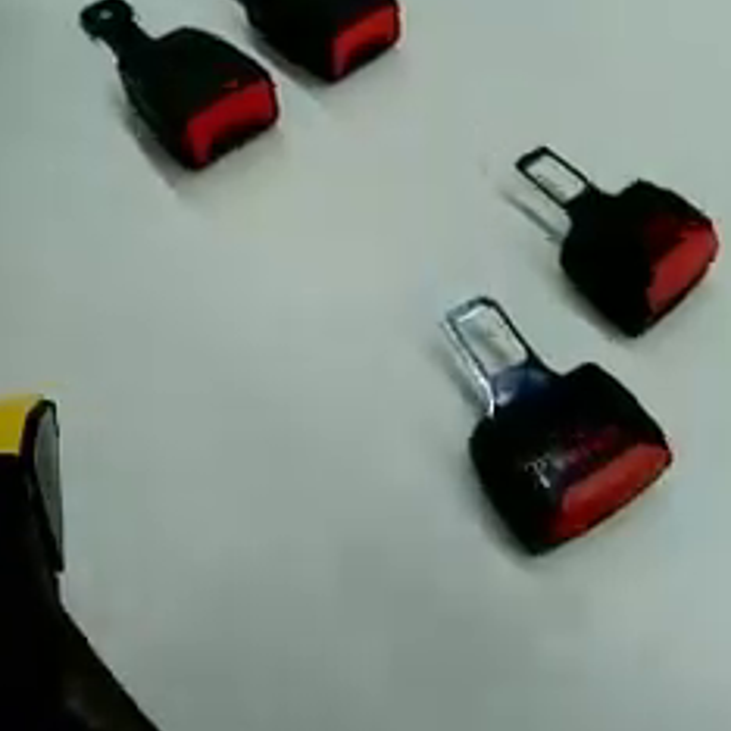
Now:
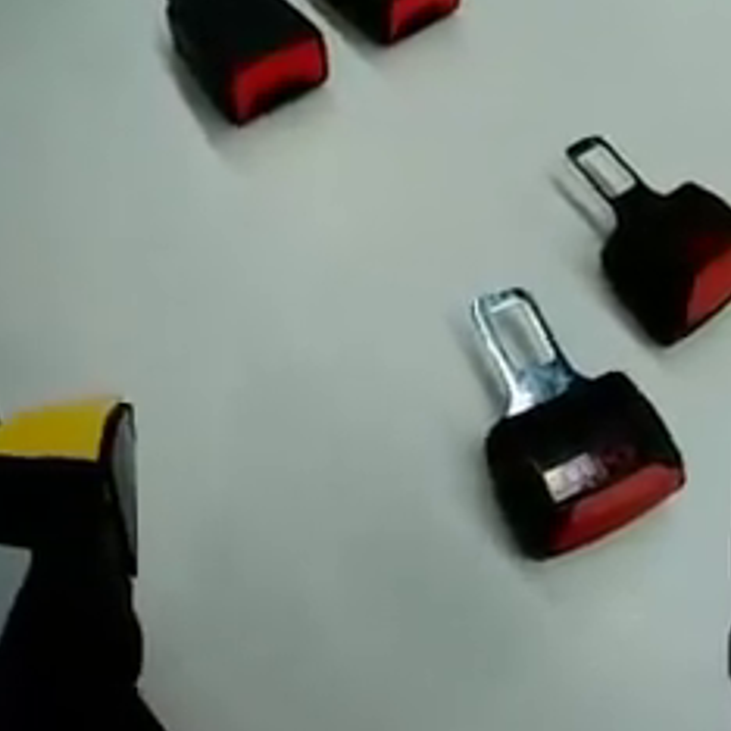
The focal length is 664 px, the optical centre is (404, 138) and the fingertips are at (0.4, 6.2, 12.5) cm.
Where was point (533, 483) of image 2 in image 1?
[523, 479]
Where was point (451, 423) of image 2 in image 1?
[432, 430]
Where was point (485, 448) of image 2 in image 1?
[470, 450]
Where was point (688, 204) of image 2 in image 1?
[640, 201]
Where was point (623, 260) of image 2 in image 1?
[581, 259]
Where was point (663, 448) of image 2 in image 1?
[647, 430]
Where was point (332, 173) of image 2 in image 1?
[289, 206]
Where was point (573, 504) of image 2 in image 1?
[563, 494]
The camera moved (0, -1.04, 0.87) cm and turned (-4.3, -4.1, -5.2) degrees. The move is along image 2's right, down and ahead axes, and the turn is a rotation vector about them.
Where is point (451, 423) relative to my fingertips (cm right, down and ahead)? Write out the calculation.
Match in image 1: (432, 430)
Lens distortion: significant, but it mostly cancels in the depth
Without the rotation = (432, 430) rotated by (4.3, 4.1, 5.2) degrees = (454, 377)
Shift in y = 377 − 423 = -46 px
Pixels from centre = 377 − 138 = 239 px
Depth = (focal length × move down − pixels from centre × move ahead) / shift = (664 × (-1.04) − 239 × 0.87) / (-46) = (-690.56 − 207.93) / (-46) = -898.49 / (-46) = 19.5 cm
Right of the camera ≈ 1.5 cm
Down from the camera ≈ 9.0 cm
From the fingertips = (right, down, depth) − fingertips = (1.5, 9.0, 19.5) − (0.4, 6.2, 12.5) = (1.1, 2.8, 7.0) cm
Would closing now pinch that exact spot? no
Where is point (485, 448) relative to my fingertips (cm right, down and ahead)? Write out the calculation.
Match in image 1: (470, 450)
Lens distortion: significant, but it mostly cancels in the depth
Without the rotation = (470, 450) rotated by (4.3, 4.1, 5.2) degrees = (490, 400)
Shift in y = 400 − 448 = -48 px
Pixels from centre = 400 − 138 = 262 px
Depth = (focal length × move down − pixels from centre × move ahead) / shift = (664 × (-1.04) − 262 × 0.87) / (-48) = (-690.56 − 227.94) / (-48) = -918.5 / (-48) = 19.1 cm
Right of the camera ≈ 2.5 cm
Down from the camera ≈ 9.7 cm
From the fingertips = (right, down, depth) − fingertips = (2.5, 9.7, 19.1) − (0.4, 6.2, 12.5) = (2.1, 3.5, 6.6) cm
Would closing now pinch that exact spot? no
